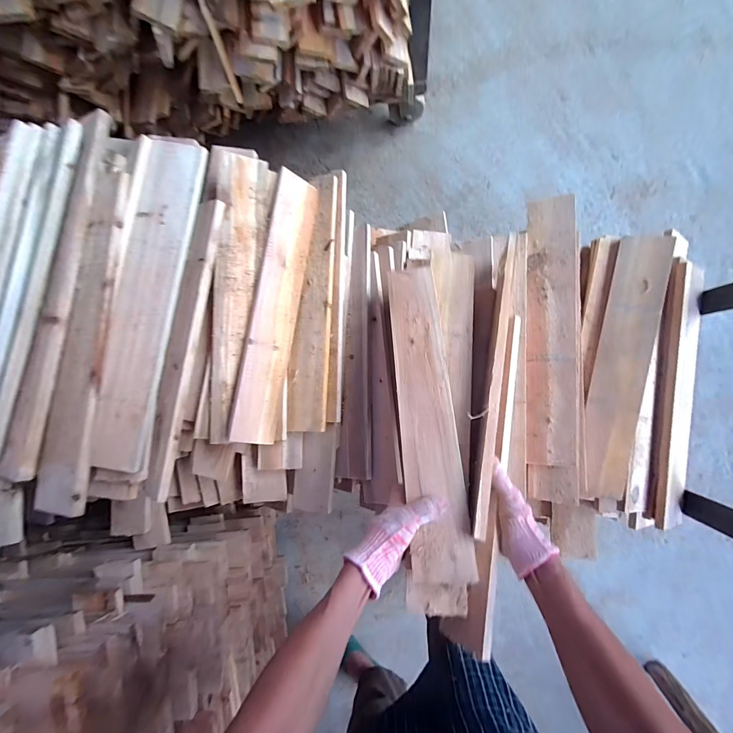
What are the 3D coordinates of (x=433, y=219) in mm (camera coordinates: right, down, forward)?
(147, -320, 745)

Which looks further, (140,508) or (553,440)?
(140,508)

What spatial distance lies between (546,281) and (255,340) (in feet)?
1.792

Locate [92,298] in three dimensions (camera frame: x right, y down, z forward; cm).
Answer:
(-38.0, -9.4, 47.4)

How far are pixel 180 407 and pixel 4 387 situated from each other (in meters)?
0.209

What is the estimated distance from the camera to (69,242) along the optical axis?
0.492 metres

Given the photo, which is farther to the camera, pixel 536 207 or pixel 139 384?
pixel 536 207

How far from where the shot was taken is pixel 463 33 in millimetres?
1057

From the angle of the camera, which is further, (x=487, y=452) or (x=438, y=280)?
(x=438, y=280)

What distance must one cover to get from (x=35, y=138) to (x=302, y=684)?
30.18 inches

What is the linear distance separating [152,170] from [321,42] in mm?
523

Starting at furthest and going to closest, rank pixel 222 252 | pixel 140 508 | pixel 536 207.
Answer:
pixel 140 508 > pixel 536 207 > pixel 222 252

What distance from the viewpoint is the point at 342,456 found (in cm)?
66.3

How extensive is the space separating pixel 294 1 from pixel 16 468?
2.574ft

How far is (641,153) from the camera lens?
3.295 ft

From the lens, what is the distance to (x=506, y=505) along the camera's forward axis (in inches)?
18.72

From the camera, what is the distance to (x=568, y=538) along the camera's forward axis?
69.8 cm

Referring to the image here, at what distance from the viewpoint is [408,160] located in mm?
1101

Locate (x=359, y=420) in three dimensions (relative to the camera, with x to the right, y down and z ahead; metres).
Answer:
(-0.014, 0.104, 0.653)

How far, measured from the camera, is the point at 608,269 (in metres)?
0.646

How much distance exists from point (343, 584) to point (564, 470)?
43.7 centimetres

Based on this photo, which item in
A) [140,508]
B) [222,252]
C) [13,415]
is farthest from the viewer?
[140,508]

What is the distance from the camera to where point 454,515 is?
0.460m
